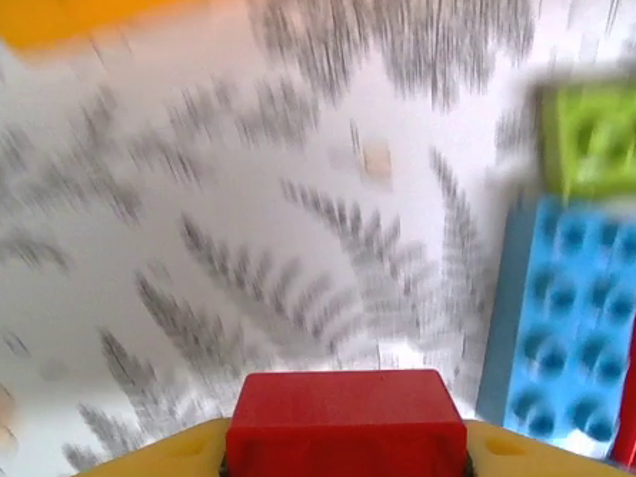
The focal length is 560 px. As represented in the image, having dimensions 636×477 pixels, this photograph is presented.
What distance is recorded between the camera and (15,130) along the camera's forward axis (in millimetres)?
152

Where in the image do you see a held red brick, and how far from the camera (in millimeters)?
(348,466), 70 millimeters

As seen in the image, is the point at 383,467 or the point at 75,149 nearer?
the point at 383,467

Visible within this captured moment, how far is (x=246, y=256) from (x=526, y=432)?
89mm

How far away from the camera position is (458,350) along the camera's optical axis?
16.0 cm

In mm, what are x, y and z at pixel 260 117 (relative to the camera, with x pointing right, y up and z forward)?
(-16, 34, 156)

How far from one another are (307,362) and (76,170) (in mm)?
82

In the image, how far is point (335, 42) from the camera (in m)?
0.157

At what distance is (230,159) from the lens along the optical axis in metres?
0.155

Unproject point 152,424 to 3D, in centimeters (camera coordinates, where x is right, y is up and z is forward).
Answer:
(-4.6, -5.2, 15.4)

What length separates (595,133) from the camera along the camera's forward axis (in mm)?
153

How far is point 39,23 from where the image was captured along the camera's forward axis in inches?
4.72

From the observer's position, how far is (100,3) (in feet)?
0.399

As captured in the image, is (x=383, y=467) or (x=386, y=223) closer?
(x=383, y=467)

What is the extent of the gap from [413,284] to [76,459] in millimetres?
105

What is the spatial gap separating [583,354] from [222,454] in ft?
0.361

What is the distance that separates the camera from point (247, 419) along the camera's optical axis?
0.239ft
